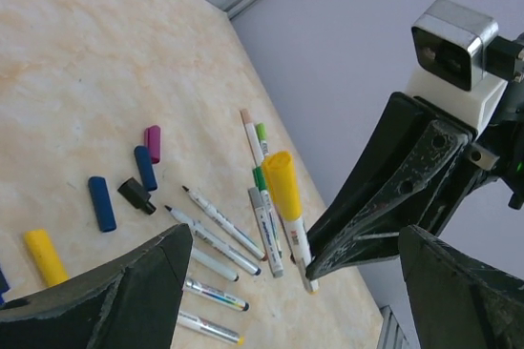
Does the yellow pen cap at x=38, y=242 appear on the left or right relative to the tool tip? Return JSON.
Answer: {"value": "left"}
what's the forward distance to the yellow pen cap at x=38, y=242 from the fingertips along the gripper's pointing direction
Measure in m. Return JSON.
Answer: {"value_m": 0.032}
